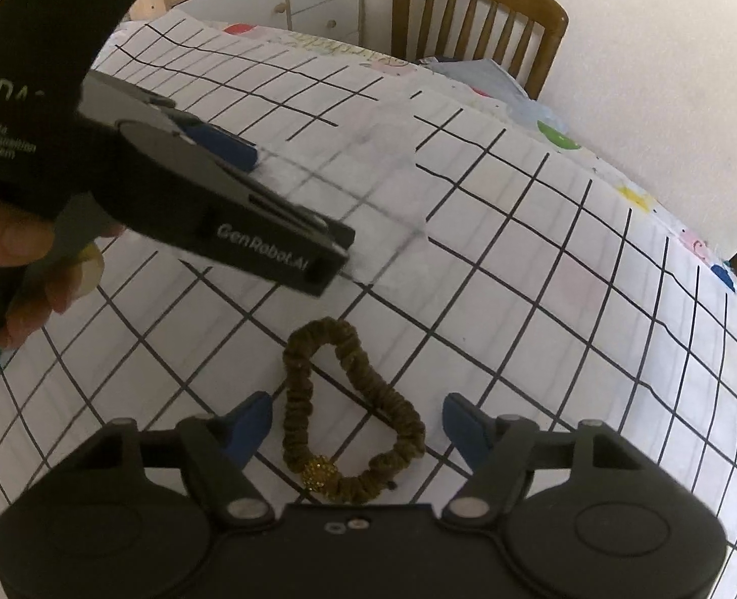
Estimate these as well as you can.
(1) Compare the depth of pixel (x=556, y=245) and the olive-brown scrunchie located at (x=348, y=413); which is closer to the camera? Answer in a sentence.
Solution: Between pixel (x=556, y=245) and the olive-brown scrunchie located at (x=348, y=413), the one closer to the camera is the olive-brown scrunchie located at (x=348, y=413).
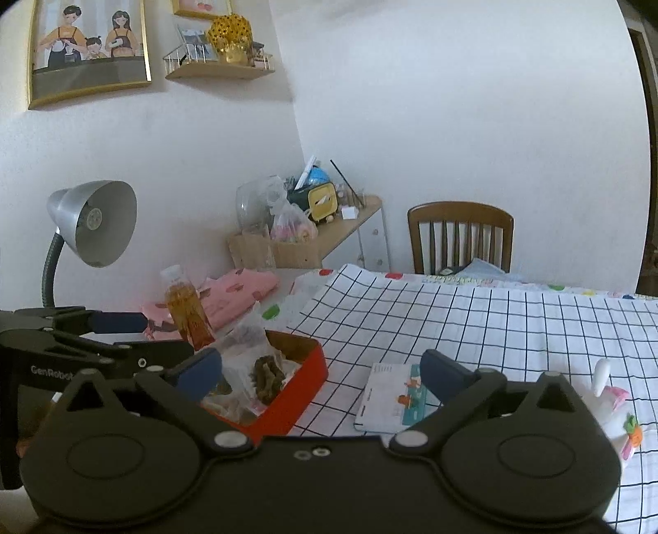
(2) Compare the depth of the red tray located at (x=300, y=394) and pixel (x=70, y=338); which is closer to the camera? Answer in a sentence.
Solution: Between the red tray located at (x=300, y=394) and pixel (x=70, y=338), the one closer to the camera is pixel (x=70, y=338).
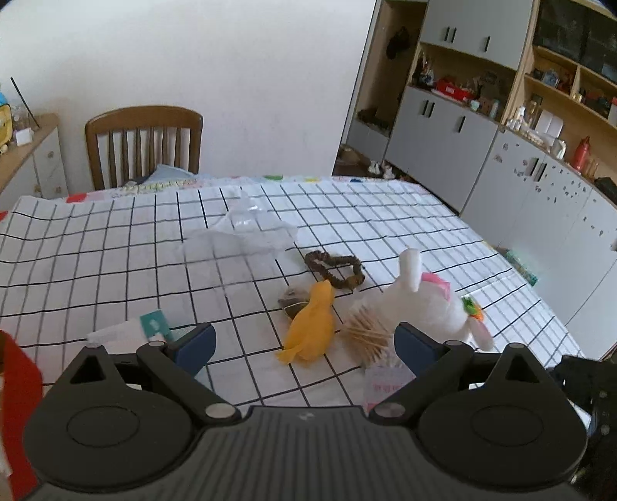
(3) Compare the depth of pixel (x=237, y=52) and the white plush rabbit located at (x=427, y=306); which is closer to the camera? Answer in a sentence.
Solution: Between pixel (x=237, y=52) and the white plush rabbit located at (x=427, y=306), the one closer to the camera is the white plush rabbit located at (x=427, y=306).
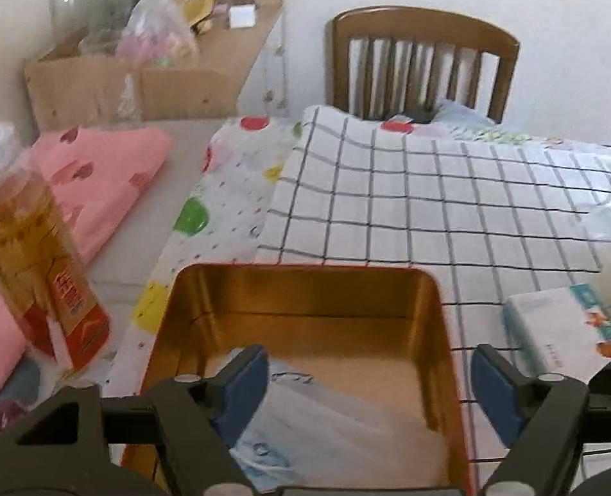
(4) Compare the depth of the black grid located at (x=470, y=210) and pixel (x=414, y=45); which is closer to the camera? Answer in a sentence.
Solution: Between the black grid located at (x=470, y=210) and pixel (x=414, y=45), the one closer to the camera is the black grid located at (x=470, y=210).
